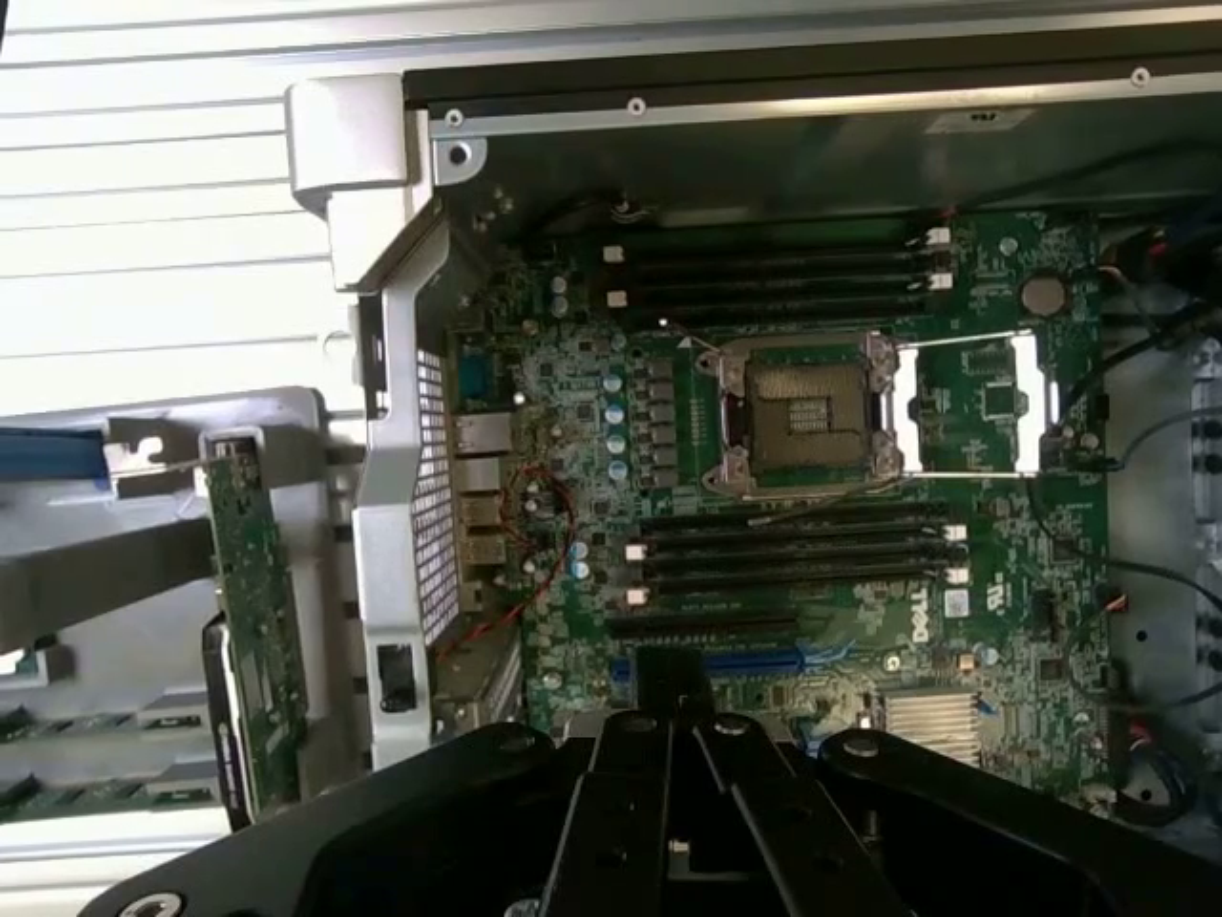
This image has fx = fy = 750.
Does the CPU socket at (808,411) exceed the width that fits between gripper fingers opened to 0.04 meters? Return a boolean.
True
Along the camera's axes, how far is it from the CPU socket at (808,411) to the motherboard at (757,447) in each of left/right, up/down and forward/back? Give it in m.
0.024 meters to the left, 0.017 meters down and 0.000 meters forward.
